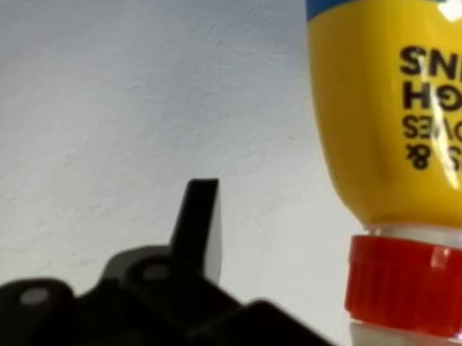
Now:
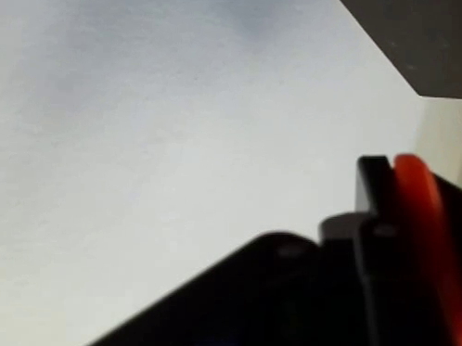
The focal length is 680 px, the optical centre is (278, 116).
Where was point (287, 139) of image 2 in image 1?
hidden
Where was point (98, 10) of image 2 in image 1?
[183, 99]
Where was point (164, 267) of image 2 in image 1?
hidden
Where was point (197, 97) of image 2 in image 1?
[297, 154]
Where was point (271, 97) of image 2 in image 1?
hidden
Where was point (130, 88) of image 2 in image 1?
[231, 165]
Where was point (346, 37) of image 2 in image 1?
hidden
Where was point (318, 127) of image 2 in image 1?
hidden
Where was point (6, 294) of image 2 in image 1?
out of view
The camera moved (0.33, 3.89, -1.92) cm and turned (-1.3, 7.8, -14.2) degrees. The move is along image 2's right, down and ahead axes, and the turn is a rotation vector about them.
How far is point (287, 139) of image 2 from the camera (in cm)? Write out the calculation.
In image 1: hidden, so can't triangulate
Depth ≈ 93.0 cm
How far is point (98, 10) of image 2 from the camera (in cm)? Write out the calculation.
In image 1: (183, 99)
Lens distortion: small
Corrected for the turn = (183, 99) rotated by (1.3, -7.8, 14.2) degrees = (96, 48)
Parallax in y = 48 - 10 = 38 px
Pixels from centre = 48 - 116 = -68 px
Depth = (focal length * move down - pixels from centre * move ahead) / parallax = (680 * 3.89 - (-68) * (-1.92)) / 38 = (2645.2 - 130.56) / 38 = 2514.64 / 38 = 66.2 cm
